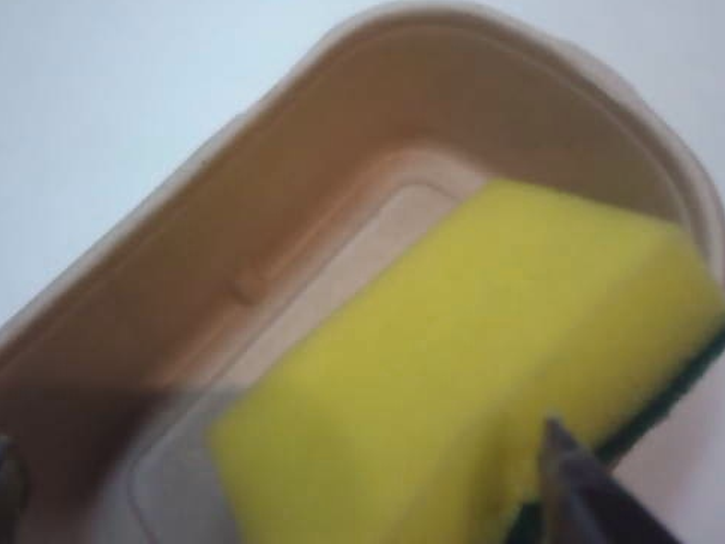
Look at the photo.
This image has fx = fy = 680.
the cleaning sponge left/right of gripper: right
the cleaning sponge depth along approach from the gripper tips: 45 mm
